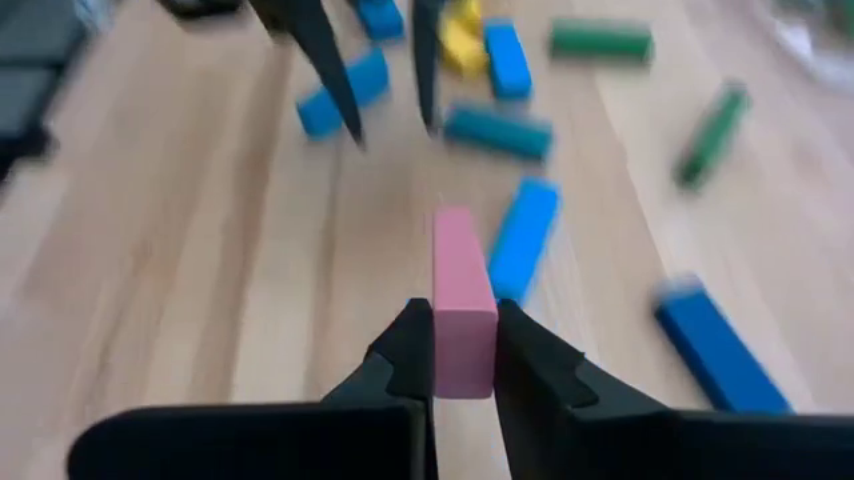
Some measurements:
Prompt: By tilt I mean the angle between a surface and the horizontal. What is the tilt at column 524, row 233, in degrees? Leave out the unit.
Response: 0

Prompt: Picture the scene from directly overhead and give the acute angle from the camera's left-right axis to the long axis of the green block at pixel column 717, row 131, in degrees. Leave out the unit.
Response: 53

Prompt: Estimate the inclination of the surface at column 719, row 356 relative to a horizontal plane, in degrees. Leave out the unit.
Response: 2

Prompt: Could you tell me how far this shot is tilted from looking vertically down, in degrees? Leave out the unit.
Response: 31

